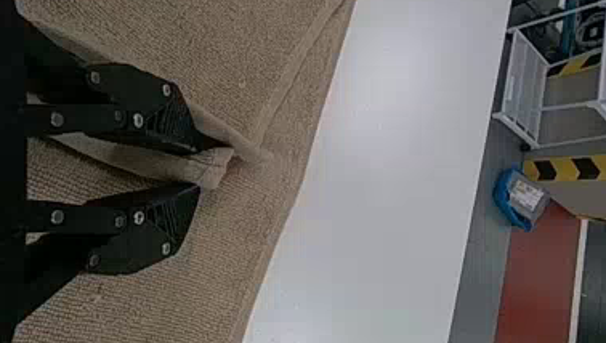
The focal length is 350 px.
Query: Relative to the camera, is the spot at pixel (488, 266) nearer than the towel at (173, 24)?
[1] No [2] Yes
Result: [1] No
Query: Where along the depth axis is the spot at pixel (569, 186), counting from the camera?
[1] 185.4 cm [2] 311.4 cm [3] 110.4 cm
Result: [1] 185.4 cm
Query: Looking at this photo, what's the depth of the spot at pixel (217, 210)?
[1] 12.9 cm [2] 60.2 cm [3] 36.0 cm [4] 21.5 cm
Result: [4] 21.5 cm
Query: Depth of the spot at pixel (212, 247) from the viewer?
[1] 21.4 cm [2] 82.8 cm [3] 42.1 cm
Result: [1] 21.4 cm
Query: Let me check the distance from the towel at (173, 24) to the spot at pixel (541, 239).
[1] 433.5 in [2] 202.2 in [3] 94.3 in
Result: [3] 94.3 in
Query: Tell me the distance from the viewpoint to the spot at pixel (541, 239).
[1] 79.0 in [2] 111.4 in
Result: [1] 79.0 in
